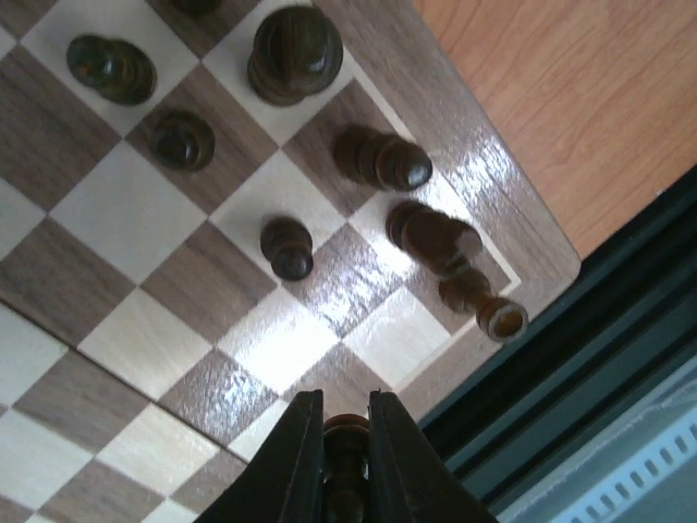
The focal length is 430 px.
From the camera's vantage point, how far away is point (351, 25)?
0.389ft

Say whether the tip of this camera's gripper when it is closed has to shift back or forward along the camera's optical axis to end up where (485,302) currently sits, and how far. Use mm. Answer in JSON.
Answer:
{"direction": "forward", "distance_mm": 35}

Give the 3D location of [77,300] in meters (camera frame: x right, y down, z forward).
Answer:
(-0.079, 0.011, 0.125)

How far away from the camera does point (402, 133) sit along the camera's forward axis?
0.132 m

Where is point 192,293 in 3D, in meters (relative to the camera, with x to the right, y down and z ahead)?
(-0.047, 0.009, 0.132)

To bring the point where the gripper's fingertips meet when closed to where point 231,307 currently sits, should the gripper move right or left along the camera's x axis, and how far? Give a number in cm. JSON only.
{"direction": "left", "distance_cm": 3.7}

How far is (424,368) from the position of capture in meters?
0.161

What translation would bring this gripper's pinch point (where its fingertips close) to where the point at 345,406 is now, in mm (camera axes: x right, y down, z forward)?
(0, 19, 63)

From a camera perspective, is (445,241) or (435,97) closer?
(445,241)

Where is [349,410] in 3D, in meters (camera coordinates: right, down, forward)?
(0.002, 0.055, 0.159)

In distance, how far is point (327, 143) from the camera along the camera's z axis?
5.01 inches

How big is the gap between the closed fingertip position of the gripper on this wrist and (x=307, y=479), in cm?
3.2

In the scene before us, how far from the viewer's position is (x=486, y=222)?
14.8cm

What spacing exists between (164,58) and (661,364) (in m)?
0.271

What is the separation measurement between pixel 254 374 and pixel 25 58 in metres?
0.109

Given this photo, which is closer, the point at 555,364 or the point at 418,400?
the point at 418,400

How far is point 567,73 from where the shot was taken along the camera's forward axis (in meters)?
0.163

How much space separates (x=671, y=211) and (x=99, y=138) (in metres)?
0.258

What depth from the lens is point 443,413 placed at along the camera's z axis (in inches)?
9.10

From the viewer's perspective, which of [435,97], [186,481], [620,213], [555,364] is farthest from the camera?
[555,364]

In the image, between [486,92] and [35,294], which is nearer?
[35,294]

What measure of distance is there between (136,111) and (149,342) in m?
0.069

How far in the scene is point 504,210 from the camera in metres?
0.148

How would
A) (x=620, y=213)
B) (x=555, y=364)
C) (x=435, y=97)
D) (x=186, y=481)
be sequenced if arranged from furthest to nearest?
(x=555, y=364)
(x=620, y=213)
(x=186, y=481)
(x=435, y=97)

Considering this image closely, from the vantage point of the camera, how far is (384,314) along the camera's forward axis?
0.492 ft

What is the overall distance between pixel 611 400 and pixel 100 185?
0.259 m

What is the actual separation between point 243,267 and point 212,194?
2.4cm
